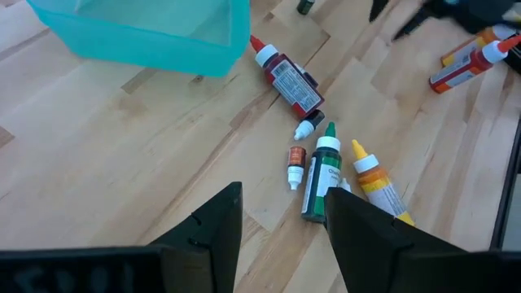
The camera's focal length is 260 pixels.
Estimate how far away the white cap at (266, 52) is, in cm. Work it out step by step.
True size ≈ 2.6 cm
Edge pixels: (257, 61), (273, 47)
Apparent size = √((273 - 257)² + (61 - 47)²) = 21 px
Distance from the camera = focal length × true size / apparent size = 260 × 2.6 / 21 = 32.2 cm
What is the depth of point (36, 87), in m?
0.24
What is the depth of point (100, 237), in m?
0.23
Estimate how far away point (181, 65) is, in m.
0.28
